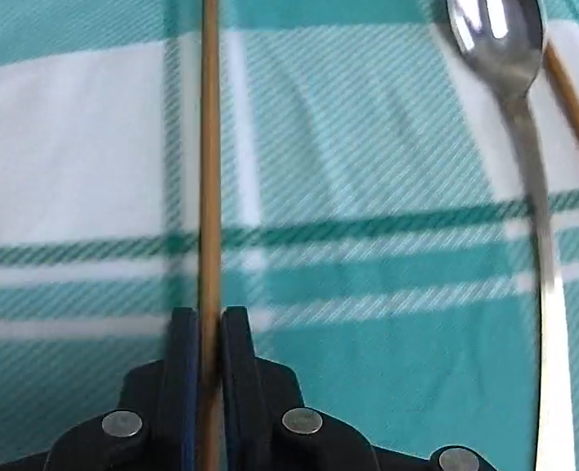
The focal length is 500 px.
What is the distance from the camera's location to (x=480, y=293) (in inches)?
5.33

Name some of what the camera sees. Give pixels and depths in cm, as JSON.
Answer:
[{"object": "steel spoon", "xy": [495, 11], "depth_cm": 15.8}, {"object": "brown chopstick", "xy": [208, 143], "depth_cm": 14.9}, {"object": "teal checked cloth", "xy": [11, 143], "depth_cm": 14.7}]

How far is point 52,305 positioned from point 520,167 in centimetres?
14.8

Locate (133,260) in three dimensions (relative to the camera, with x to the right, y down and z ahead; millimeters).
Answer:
(-43, 7, 134)

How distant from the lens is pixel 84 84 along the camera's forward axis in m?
0.157

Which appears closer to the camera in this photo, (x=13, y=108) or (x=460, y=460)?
(x=460, y=460)

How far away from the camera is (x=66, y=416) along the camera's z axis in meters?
0.117

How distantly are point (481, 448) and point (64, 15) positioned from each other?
205 millimetres

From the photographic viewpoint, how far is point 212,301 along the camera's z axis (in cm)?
12.7

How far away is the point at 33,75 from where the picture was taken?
158 mm

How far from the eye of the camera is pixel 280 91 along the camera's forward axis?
15.8 centimetres

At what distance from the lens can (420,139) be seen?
0.504 ft

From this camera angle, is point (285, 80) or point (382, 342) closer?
point (382, 342)

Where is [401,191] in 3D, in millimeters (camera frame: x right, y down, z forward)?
(33, -12, 146)

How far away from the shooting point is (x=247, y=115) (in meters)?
0.154

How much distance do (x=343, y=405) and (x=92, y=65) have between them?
0.447 ft

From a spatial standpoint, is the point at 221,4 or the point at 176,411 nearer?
the point at 176,411

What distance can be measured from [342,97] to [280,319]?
7.4cm
